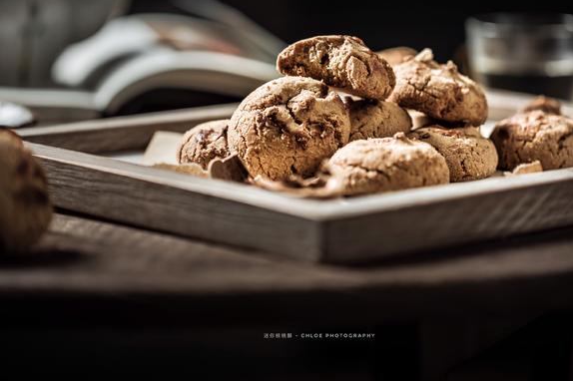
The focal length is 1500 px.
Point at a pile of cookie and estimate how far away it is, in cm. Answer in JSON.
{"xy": [375, 125], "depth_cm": 59.8}
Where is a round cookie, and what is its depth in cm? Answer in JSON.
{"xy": [384, 166], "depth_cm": 55.1}
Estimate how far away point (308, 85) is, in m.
0.588
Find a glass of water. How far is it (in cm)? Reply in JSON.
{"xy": [532, 53], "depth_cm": 84.4}
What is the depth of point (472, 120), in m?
0.616
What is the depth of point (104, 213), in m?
0.568
